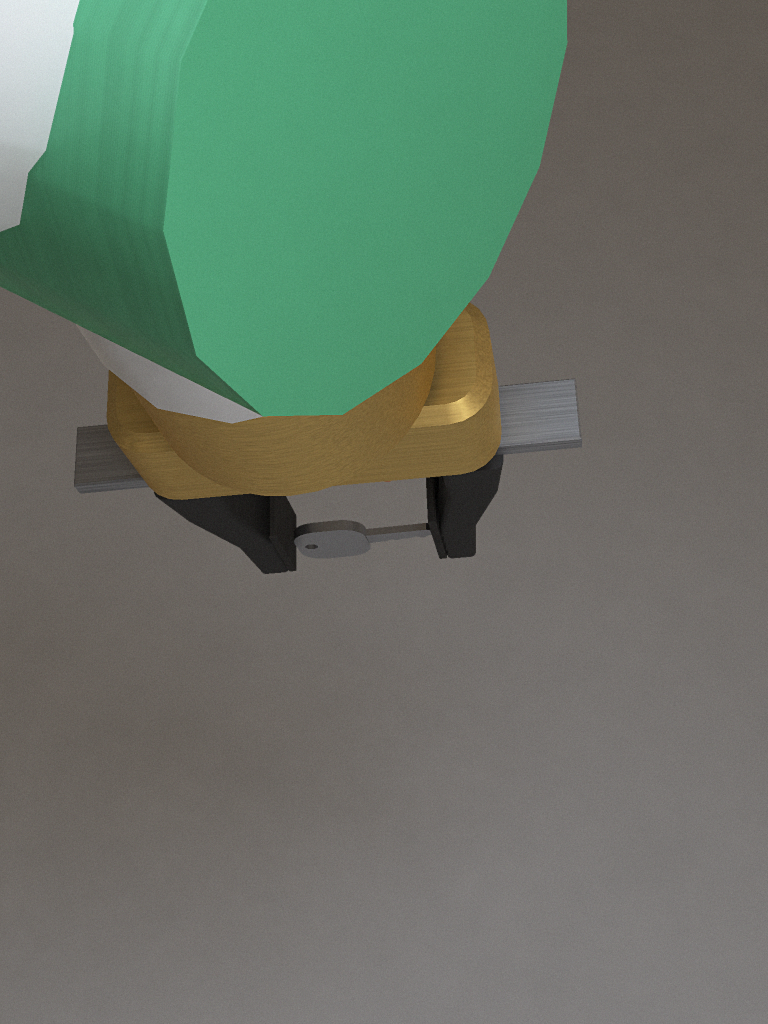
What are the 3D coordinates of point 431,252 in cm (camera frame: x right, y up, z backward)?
(0.8, 4.3, -23.8)

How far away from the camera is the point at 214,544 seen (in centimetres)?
102.8

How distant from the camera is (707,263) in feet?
4.64

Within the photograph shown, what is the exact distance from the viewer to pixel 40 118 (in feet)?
0.62

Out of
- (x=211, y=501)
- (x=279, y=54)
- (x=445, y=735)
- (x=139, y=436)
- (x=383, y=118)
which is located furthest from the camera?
(x=445, y=735)

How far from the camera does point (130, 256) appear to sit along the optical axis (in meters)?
0.19

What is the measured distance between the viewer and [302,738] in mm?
880

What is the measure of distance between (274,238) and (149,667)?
0.75 meters

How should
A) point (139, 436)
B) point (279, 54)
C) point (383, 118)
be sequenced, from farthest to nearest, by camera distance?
point (139, 436), point (383, 118), point (279, 54)

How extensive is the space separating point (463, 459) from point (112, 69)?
0.612ft

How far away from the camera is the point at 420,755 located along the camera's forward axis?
2.862 feet

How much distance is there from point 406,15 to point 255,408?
0.06m

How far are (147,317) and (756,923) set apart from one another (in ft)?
2.22

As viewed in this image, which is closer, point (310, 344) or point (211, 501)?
point (310, 344)

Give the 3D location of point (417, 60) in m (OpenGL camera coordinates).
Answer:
(0.005, 0.067, -0.213)

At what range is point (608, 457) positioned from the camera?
1.14 metres

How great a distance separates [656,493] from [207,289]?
3.064ft

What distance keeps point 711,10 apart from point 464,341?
1896mm

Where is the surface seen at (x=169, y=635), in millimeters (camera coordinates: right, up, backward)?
(-141, -81, -949)

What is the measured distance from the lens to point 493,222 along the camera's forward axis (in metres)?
0.25

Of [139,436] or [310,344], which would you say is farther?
[139,436]

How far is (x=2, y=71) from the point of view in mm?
181
